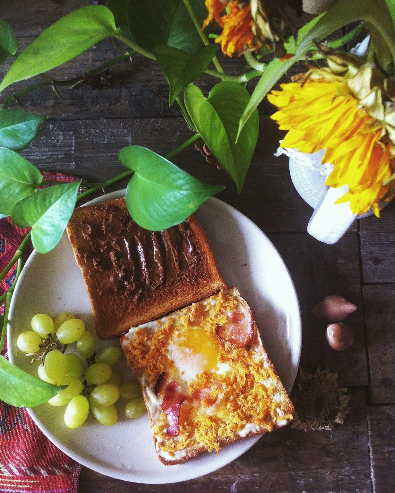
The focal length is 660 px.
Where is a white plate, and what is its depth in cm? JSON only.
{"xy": [133, 435], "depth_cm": 56.0}
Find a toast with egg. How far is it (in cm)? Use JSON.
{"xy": [206, 378], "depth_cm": 53.9}
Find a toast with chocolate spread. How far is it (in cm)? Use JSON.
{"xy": [139, 266], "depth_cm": 55.1}
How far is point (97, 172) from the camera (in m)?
0.59
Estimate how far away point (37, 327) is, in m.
0.55
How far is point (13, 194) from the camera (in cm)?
51.2
